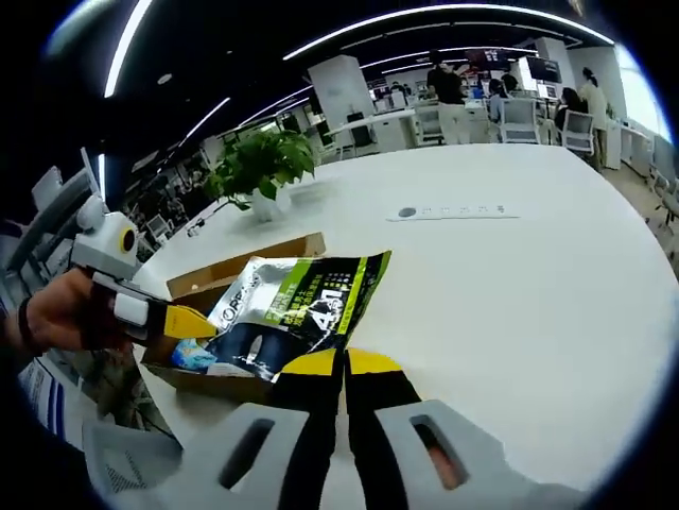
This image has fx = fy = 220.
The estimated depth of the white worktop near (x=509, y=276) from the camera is 25.3 centimetres.
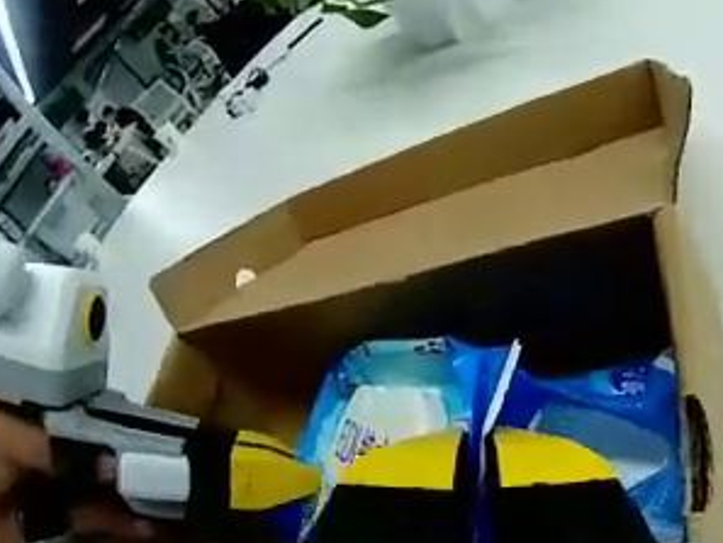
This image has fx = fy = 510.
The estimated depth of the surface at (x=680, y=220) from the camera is 12.9 centimetres.
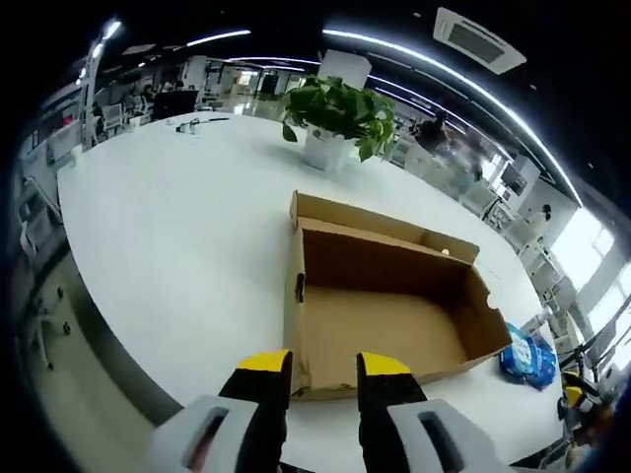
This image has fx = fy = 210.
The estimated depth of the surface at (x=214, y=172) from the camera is 41.8 centimetres.
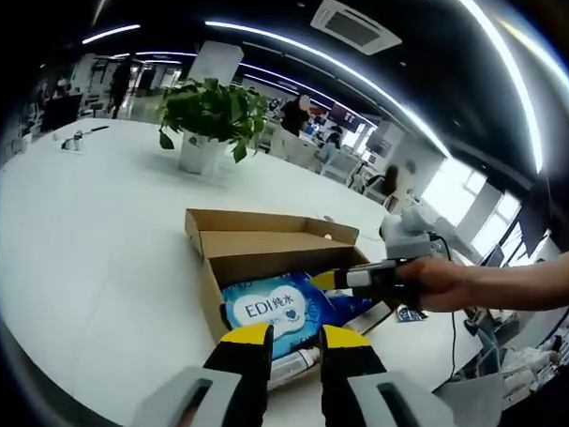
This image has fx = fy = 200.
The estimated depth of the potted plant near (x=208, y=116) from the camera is 42.7 centimetres.
